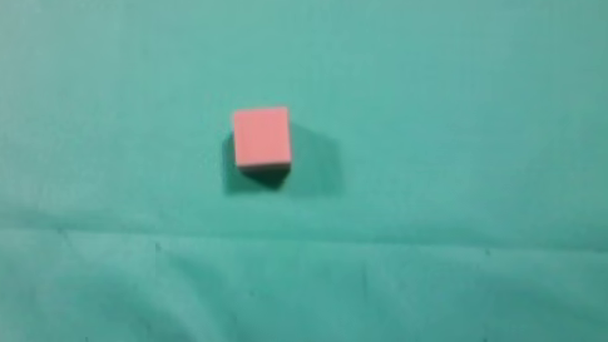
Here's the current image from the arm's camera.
* **the cube block width estimate:** 1.2 inches.
